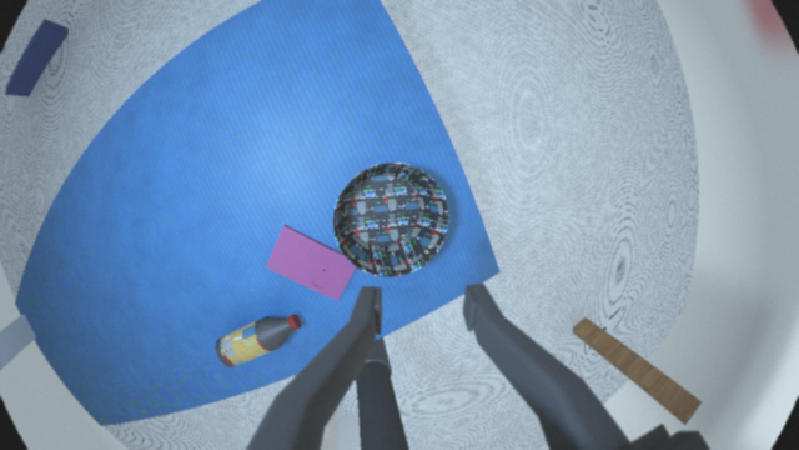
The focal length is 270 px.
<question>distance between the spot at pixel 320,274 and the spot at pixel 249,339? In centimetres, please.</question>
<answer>Around 19.1 centimeters.</answer>
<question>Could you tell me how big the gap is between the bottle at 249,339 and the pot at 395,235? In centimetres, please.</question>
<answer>Around 17.3 centimeters.</answer>
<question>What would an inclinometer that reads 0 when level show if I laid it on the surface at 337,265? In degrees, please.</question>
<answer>Around 0°.</answer>
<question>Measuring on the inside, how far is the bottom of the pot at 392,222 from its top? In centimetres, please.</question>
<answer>Around 8.6 centimeters.</answer>
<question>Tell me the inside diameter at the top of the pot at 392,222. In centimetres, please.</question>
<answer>Around 17.1 centimeters.</answer>
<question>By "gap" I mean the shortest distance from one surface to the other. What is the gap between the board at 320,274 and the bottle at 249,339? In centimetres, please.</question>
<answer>Around 5.8 centimeters.</answer>
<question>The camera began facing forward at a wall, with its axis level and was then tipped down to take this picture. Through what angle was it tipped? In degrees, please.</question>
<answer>Around 72°.</answer>
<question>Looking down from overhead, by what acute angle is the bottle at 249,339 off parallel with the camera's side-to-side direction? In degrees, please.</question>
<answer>Around 25°.</answer>
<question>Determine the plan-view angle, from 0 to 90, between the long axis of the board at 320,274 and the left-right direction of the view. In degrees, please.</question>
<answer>Around 30°.</answer>
